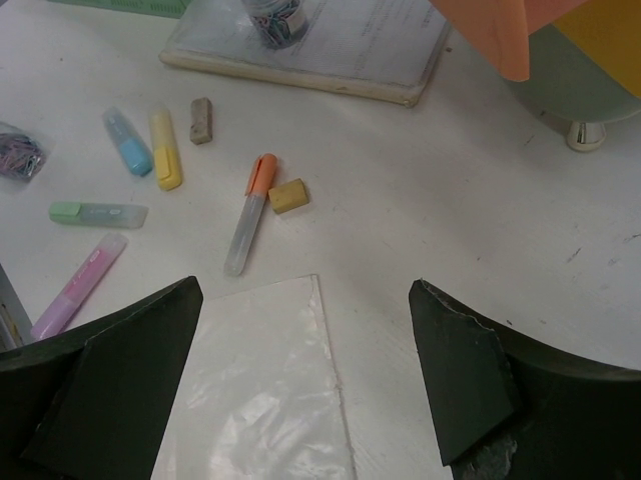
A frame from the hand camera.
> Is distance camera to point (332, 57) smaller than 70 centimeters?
Yes.
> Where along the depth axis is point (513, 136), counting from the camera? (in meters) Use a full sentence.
The z-distance from the camera to point (513, 136) is 0.329 meters.
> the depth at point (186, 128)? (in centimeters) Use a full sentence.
The z-distance from the camera to point (186, 128) is 43.4 centimeters.
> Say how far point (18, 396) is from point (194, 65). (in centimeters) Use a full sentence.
Point (194, 65) lies at a distance from point (18, 396) of about 47.4 centimeters.
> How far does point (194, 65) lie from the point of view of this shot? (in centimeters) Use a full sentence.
Along the camera's viewing axis, point (194, 65) is 45.9 centimeters out.
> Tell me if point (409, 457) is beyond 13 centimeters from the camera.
Yes.
